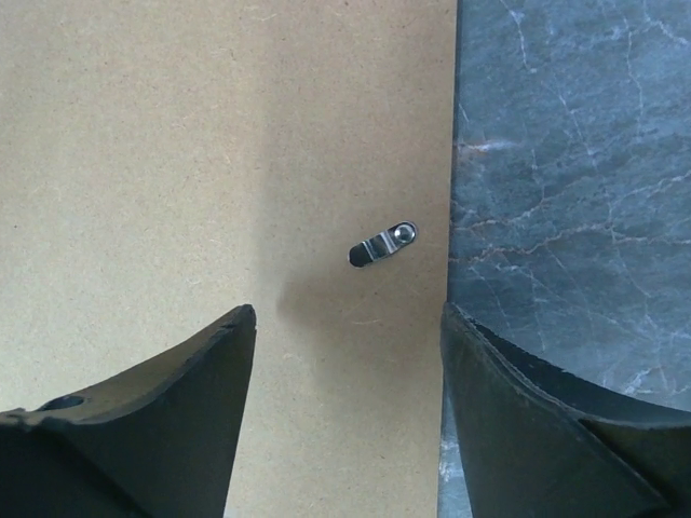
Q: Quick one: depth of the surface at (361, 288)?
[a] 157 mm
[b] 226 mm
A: a
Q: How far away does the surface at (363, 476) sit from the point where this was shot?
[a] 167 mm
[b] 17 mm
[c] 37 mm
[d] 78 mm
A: a
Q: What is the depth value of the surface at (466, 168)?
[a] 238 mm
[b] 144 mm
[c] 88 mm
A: b
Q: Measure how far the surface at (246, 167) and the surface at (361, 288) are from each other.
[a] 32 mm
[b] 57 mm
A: b
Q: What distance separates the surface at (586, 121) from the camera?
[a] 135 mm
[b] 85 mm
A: a
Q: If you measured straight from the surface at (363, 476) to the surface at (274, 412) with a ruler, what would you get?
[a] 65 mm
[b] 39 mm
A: b
